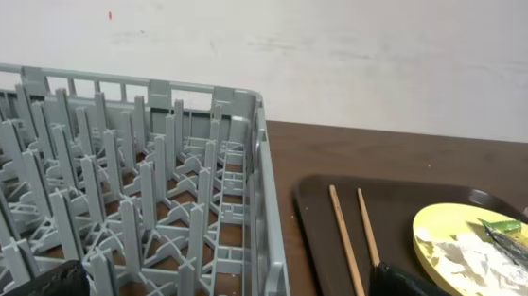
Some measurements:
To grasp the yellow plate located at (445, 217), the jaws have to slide right.
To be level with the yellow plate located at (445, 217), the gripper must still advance 24.4 cm.
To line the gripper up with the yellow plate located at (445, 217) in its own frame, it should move 27.1 cm to the right and 14.6 cm down.
